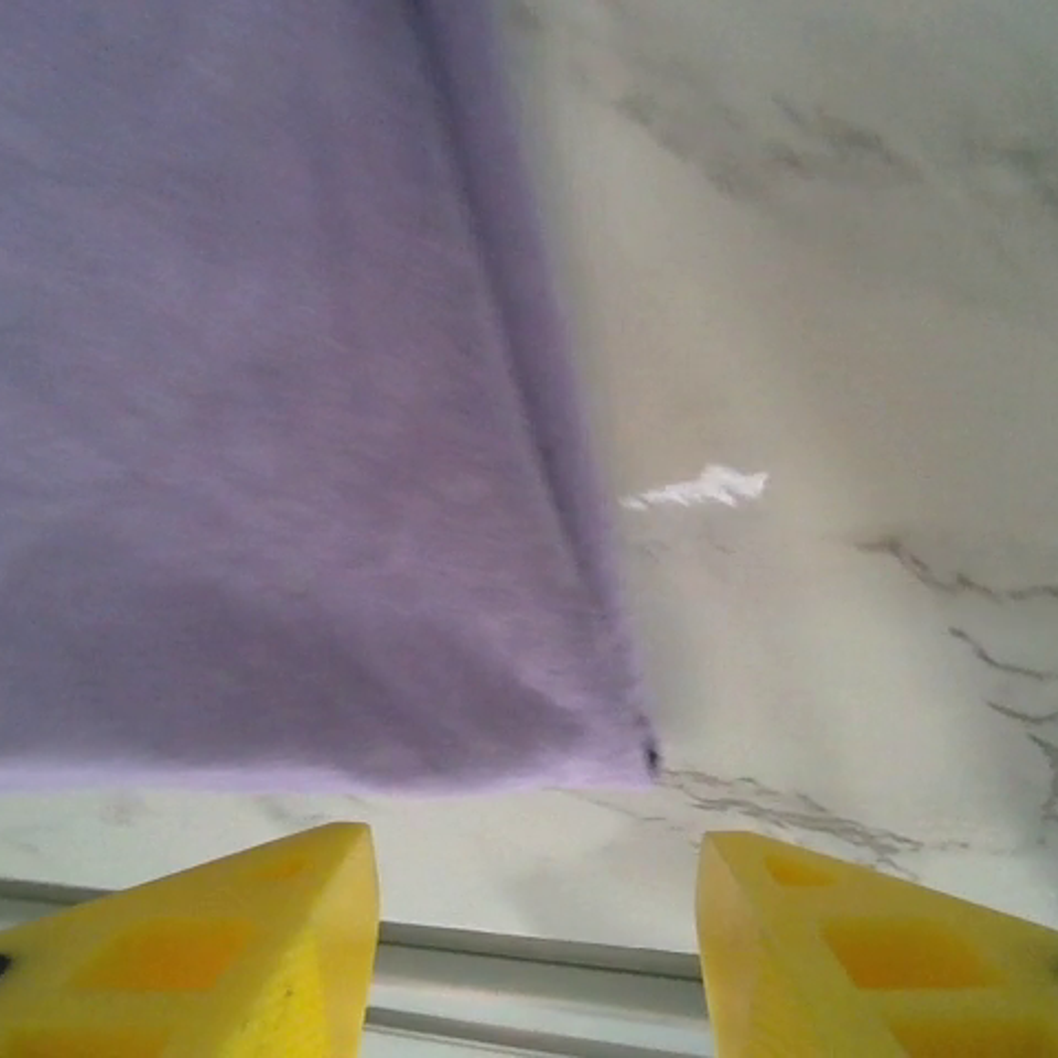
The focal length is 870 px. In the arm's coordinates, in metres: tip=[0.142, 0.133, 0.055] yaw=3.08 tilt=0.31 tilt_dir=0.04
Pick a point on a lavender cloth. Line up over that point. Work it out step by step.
Lavender cloth: at (212, 497)
Spot straight below the gripper: (629, 649)
Gap right in the image: about -0.069 m
Gap up in the image: about 0.017 m
Image right, in the arm's axes = (cos(yaw), sin(yaw)) = (cos(3.08), sin(3.08)) = (-0.998, 0.062)
Image up, in the arm's axes = (-sin(yaw), cos(yaw)) = (-0.062, -0.998)
Move = gap right * image right + gap up * image up = -0.069 * (-0.998, 0.062) + 0.017 * (-0.062, -0.998) = (0.068, -0.021) m
Goal = tip + move = (0.142, 0.133) + (0.068, -0.021) = (0.210, 0.112) m
Length of the move = sqrt(0.068^2 + (-0.021)^2) = 0.071 m
Lined up to begin with (within 0.02 m)? 0.071 >= 0.02, so no
